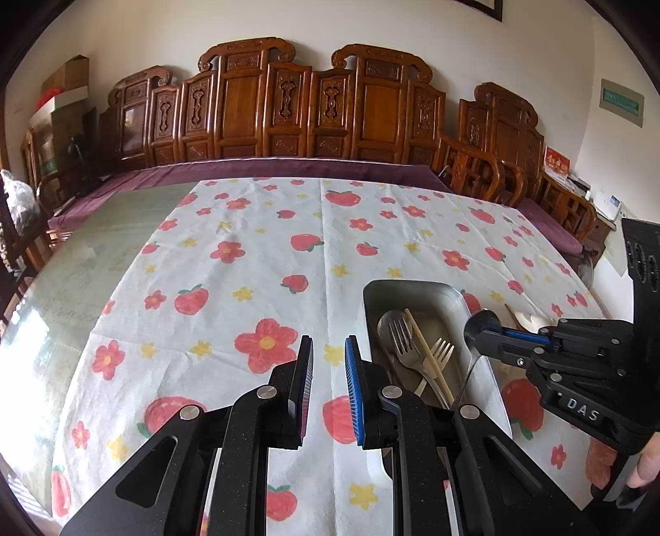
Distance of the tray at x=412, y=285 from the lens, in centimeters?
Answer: 28.0 centimetres
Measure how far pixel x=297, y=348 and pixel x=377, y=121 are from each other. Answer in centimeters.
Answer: 121.2 centimetres
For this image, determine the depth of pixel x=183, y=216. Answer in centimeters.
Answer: 45.5 centimetres
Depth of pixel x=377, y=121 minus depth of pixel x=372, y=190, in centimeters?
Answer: 47.5 centimetres
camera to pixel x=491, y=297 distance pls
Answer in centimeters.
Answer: 34.7 centimetres
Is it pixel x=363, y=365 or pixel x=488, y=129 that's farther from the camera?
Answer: pixel x=488, y=129
